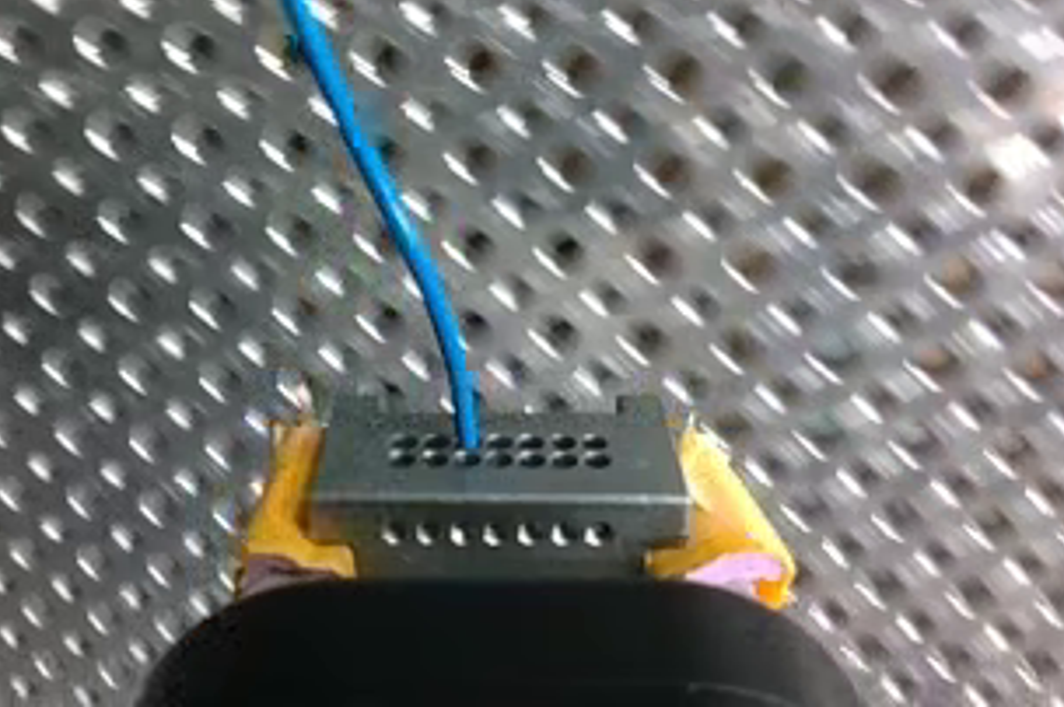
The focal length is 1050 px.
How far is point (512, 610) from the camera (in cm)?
8.1
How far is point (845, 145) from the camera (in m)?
0.208
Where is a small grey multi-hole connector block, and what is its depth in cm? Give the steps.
Location: (547, 505)
Edge pixels: (316, 486), (684, 486)
Size in the image = 684 - 316 = 368 px
Real size ≈ 4.0 cm
Distance from the camera = focal length · real size / size in the image = 1050 · 4.0 / 368 = 11.4 cm
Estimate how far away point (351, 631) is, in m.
0.079
